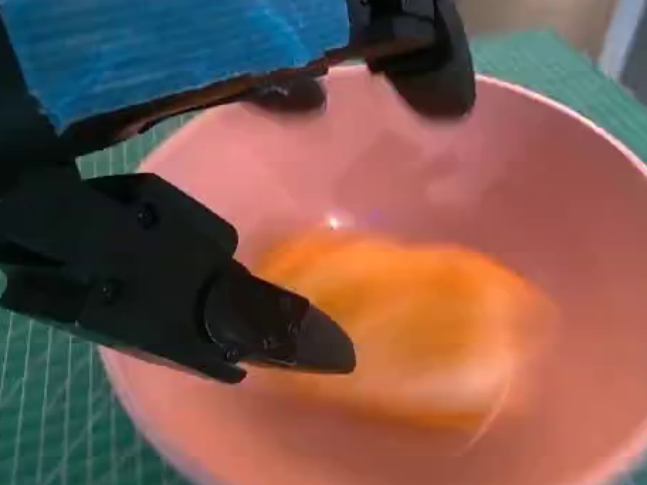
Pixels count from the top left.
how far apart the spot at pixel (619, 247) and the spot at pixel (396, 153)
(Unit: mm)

107

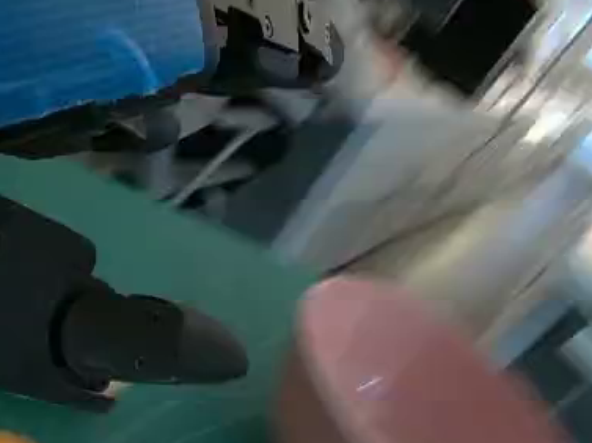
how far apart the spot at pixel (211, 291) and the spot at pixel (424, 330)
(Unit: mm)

164

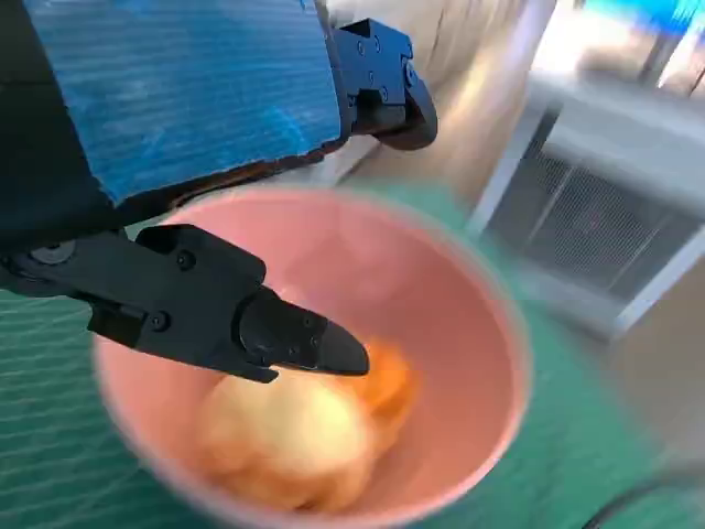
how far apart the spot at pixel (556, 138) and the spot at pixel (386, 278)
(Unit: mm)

809

